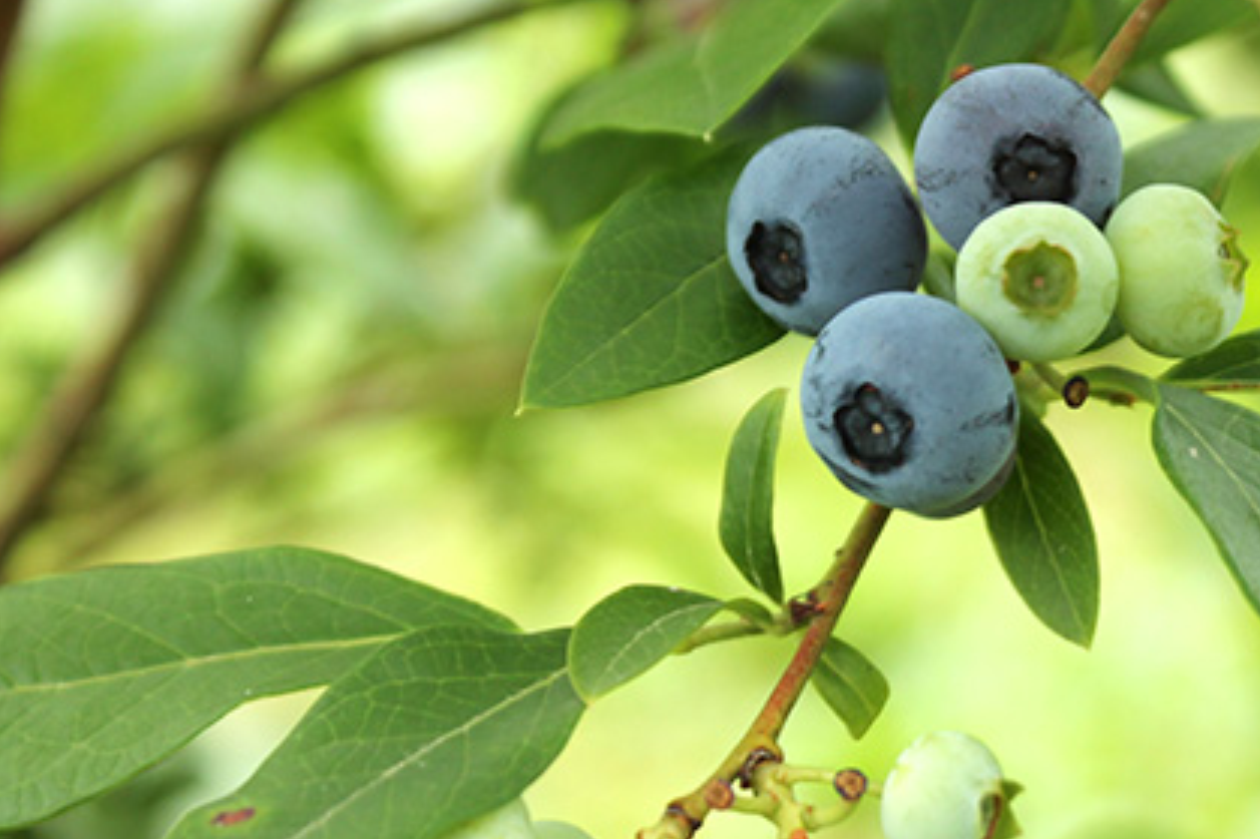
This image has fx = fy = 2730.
Euclidean distance the blueberry at pixel <912, 404> to the pale green berry at pixel <1177, 269> ... 2.2 cm
true distance the surface at <1108, 254> to the green leaf at pixel <353, 795> ... 6.4 cm
measured depth of the green leaf at pixel <353, 795> ... 18.4 cm
depth at the pale green berry at pixel <1177, 269> ... 19.0 cm
lens-to-blueberry at pixel <912, 404> distance ... 18.3 cm
the surface at <386, 753> depth from viewpoint ... 18.6 cm
range to the surface at <804, 199> ... 19.5 cm
